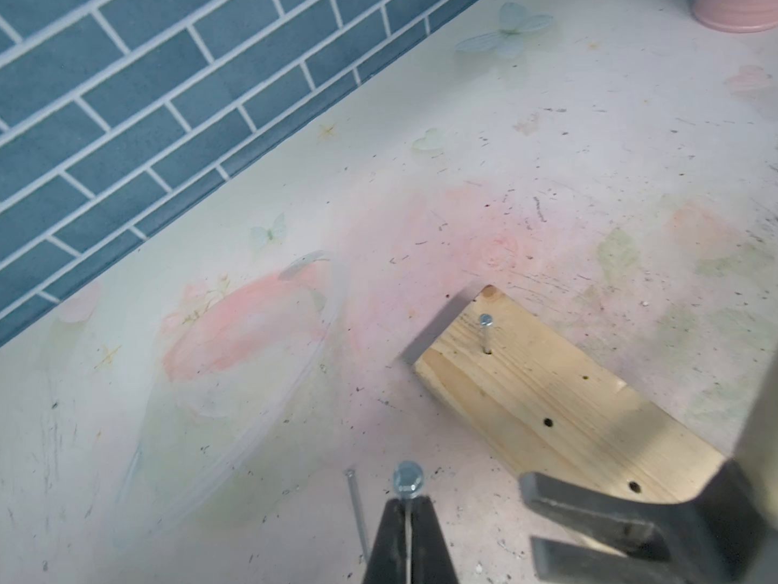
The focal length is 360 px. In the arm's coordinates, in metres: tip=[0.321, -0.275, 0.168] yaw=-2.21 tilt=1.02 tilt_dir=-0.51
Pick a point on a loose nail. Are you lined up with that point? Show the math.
Loose nail: at (358, 506)
Going straight down, the gripper lands at: (459, 517)
Gap right in the image ≈ -0.068 m
Gap up in the image ≈ 0.007 m
Image right, in the arm's axes = (cos(yaw), sin(yaw)) = (cos(-2.21), sin(-2.21)) = (-0.597, -0.803)
Image up, in the arm's axes = (-sin(yaw), cos(yaw)) = (0.803, -0.597)
Move = gap right · image right + gap up · image up = -0.068 · (-0.597, -0.803) + 0.007 · (0.803, -0.597) = (0.046, 0.050) m
Target = tip + move = (0.321, -0.275) + (0.046, 0.050) = (0.367, -0.225) m
Distance to move = √(0.046² + 0.050²) = 0.068 m
Lined up (within 0.02 m)? 0.068 ≥ 0.02, so no
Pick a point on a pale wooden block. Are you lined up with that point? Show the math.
Pale wooden block: at (547, 394)
Going straight down, the gripper lands at: (459, 517)
Gap right in the image ≈ 0.059 m
Gap up in the image ≈ 0.058 m
Image right, in the arm's axes = (cos(yaw), sin(yaw)) = (cos(-2.21), sin(-2.21)) = (-0.597, -0.803)
Image up, in the arm's axes = (-sin(yaw), cos(yaw)) = (0.803, -0.597)
Move = gap right · image right + gap up · image up = 0.059 · (-0.597, -0.803) + 0.058 · (0.803, -0.597) = (0.011, -0.082) m
Target = tip + move = (0.321, -0.275) + (0.011, -0.082) = (0.332, -0.357) m
Distance to move = √(0.011² + (-0.082)²) = 0.083 m
Lined up (within 0.02 m)? 0.083 ≥ 0.02, so no
